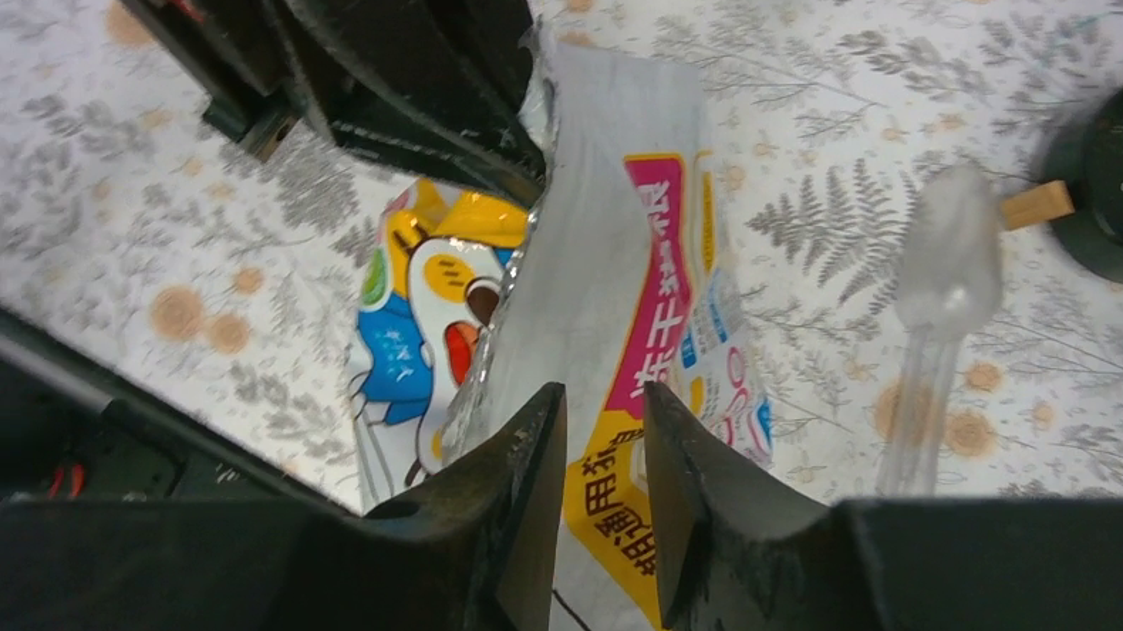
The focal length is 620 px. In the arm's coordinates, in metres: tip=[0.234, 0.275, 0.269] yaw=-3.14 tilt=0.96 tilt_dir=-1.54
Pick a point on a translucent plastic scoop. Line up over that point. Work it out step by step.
Translucent plastic scoop: pixel (950, 270)
Where the gripper would land: (611, 391)
Error right in the image ≈ 0.205 m
Error up in the image ≈ 0.070 m
Image right, in the arm's axes = (cos(yaw), sin(yaw)) = (cos(-3.14), sin(-3.14)) = (-1.000, -0.002)
Image up, in the arm's axes = (-sin(yaw), cos(yaw)) = (0.002, -1.000)
Move = error right * image right + error up * image up = 0.205 * (-1.000, -0.002) + 0.070 * (0.002, -1.000) = (-0.205, -0.070) m
New position = tip + move = (0.234, 0.275) + (-0.205, -0.070) = (0.029, 0.205) m
Length of the move = sqrt((-0.205)^2 + (-0.070)^2) = 0.217 m
Lined up before moving (within 0.02 m)? 0.217 >= 0.02, so no
